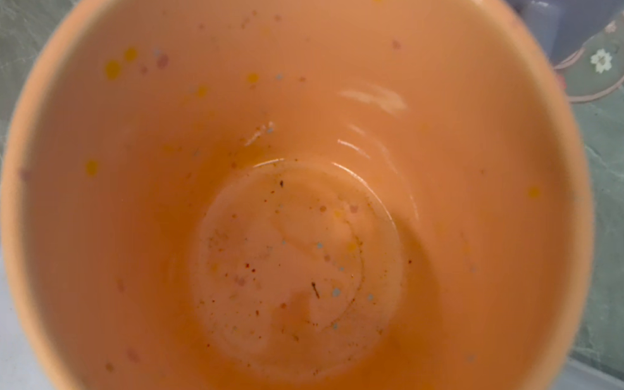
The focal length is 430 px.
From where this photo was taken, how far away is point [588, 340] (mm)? Depth: 212 millimetres.
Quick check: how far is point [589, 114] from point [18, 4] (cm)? roughly 32.7 centimetres
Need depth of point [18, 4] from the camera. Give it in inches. It's about 10.1 inches away.
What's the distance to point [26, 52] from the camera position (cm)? Approximately 24.9 centimetres.
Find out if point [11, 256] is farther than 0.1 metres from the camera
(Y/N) N
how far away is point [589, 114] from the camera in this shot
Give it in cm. About 23.8 centimetres.
